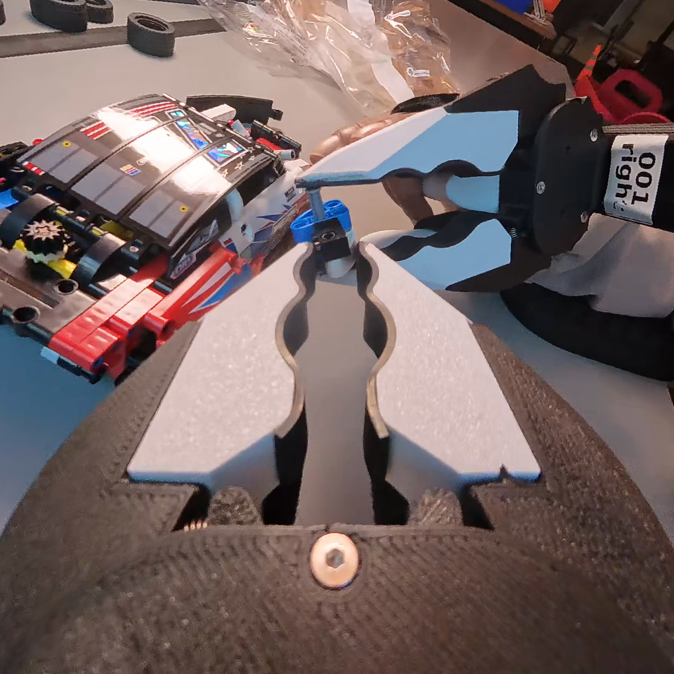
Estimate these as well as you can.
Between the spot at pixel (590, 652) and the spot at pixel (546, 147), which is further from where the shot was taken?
spot at pixel (546, 147)

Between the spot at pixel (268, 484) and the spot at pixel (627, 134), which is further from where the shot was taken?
spot at pixel (627, 134)

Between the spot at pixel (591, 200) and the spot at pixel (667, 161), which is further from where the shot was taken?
spot at pixel (591, 200)

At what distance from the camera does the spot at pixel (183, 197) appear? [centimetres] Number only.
16.7

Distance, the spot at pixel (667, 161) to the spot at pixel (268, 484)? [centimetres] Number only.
20.5

